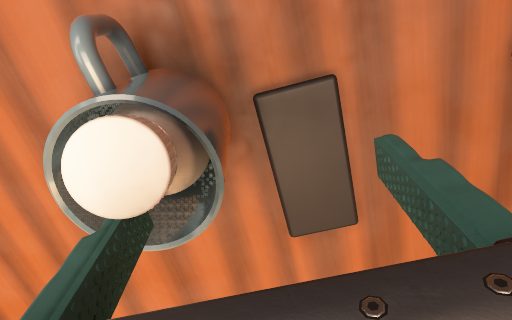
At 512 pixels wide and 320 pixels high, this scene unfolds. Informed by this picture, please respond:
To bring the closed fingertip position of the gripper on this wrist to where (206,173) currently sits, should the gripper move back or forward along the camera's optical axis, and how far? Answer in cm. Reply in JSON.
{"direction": "forward", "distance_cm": 8.4}

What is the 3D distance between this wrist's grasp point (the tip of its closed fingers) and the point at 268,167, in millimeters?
104

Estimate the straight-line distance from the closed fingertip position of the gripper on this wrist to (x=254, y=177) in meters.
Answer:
0.107

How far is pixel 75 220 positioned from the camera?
0.172m

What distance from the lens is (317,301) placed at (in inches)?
2.30

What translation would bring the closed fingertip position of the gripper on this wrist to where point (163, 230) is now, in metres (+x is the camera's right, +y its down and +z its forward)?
(-0.056, 0.031, 0.040)

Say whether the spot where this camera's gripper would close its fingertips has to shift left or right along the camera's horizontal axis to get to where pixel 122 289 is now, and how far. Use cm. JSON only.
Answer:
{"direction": "left", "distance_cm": 5.1}

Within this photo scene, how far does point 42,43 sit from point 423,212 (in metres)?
0.245

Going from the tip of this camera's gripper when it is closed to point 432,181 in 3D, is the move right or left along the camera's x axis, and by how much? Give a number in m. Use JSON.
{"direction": "right", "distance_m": 0.056}

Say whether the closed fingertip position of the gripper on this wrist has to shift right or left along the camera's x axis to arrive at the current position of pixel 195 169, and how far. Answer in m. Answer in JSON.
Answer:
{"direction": "left", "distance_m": 0.032}

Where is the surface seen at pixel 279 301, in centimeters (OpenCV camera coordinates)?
(0.4, 2.7, 6.1)

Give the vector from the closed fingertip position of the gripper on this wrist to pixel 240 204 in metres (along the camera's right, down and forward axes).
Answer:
(-0.014, 0.026, 0.118)

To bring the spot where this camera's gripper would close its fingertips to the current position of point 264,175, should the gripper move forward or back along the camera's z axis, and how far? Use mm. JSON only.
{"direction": "forward", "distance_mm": 106}

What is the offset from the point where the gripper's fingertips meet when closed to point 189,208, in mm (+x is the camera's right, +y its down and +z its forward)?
(-43, 19, 52)

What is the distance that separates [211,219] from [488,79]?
214 mm

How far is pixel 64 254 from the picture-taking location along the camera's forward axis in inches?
11.53

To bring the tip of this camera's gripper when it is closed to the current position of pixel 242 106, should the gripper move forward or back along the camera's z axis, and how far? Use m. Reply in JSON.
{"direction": "forward", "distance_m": 0.082}

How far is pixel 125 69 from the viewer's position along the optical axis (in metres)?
0.222

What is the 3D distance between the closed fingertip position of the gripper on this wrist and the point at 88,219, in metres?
0.099

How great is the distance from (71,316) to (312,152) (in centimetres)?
18.3
